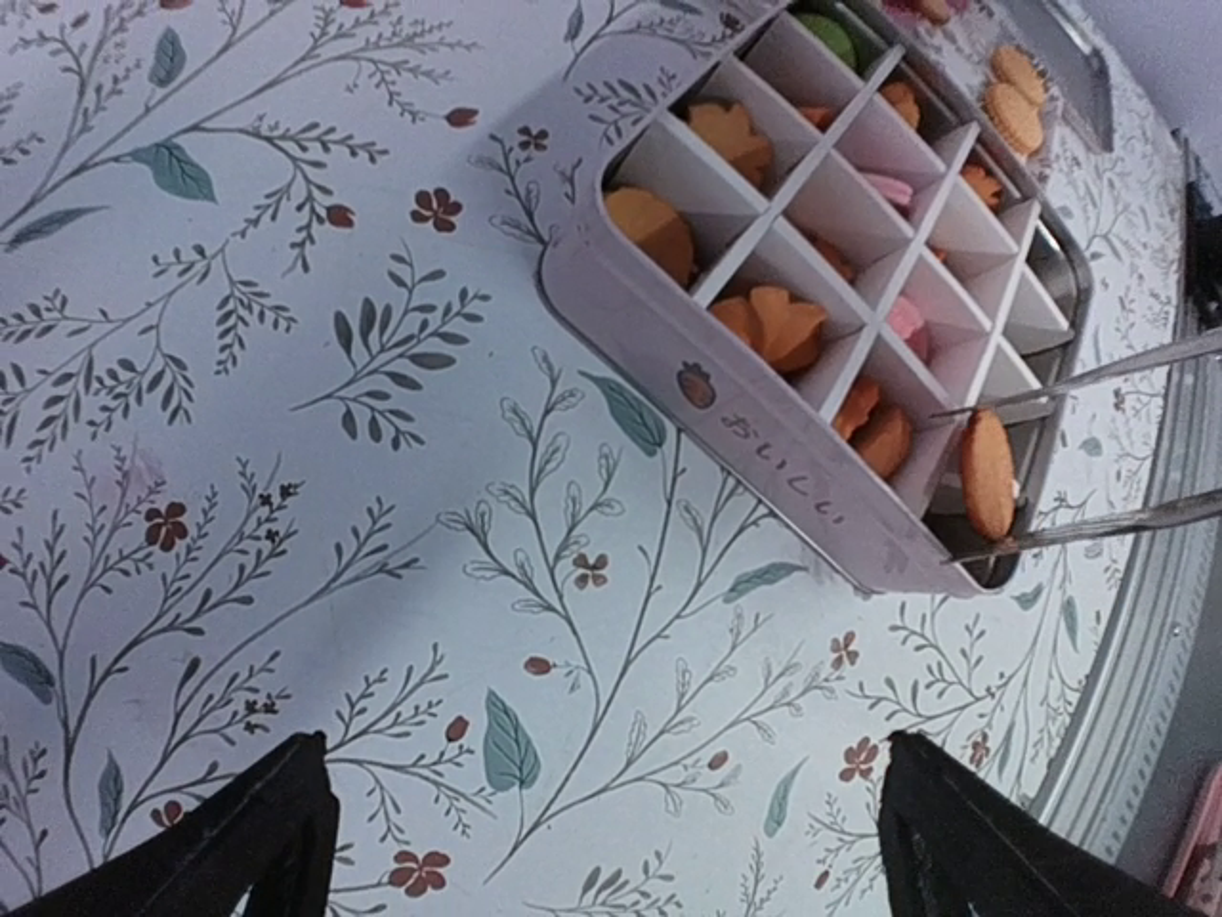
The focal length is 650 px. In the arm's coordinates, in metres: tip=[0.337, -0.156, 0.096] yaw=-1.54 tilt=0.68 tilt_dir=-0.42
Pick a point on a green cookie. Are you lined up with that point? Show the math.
Green cookie: pixel (837, 33)
Where the gripper would land if lowered vertically: (501, 673)
Offset right in the image ≈ 0.123 m
Offset up in the image ≈ 0.243 m
Image right, in the arm's axes = (cos(yaw), sin(yaw)) = (cos(-1.54), sin(-1.54)) = (0.031, -1.000)
Image up, in the arm's axes = (-sin(yaw), cos(yaw)) = (1.000, 0.031)
Move = offset right · image right + offset up · image up = 0.123 · (0.031, -1.000) + 0.243 · (1.000, 0.031) = (0.247, -0.115) m
Goal = tip + move = (0.337, -0.156) + (0.247, -0.115) = (0.584, -0.271) m
Length of the move = √(0.247² + (-0.115)²) = 0.272 m
Lined up (within 0.02 m)? 0.272 ≥ 0.02, so no
